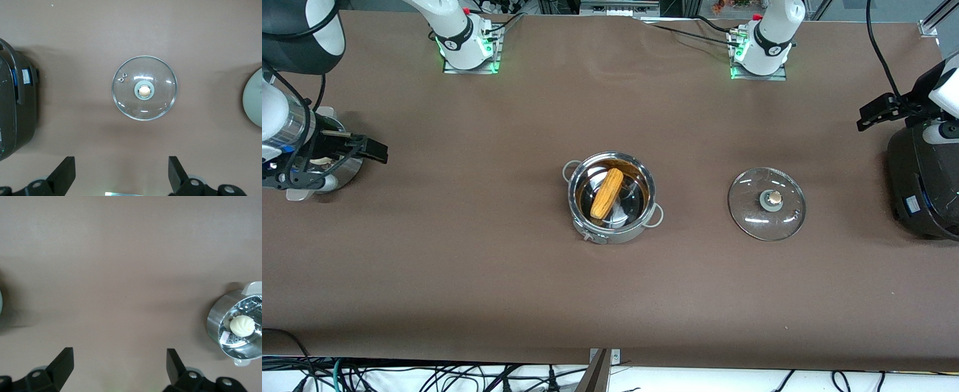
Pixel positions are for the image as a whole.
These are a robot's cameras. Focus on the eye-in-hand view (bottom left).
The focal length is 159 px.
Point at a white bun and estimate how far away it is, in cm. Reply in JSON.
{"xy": [241, 326], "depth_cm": 54.1}
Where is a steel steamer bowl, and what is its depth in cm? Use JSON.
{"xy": [216, 318], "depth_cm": 52.2}
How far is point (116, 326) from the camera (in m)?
0.57
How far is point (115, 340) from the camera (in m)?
0.58
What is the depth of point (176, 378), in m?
0.12
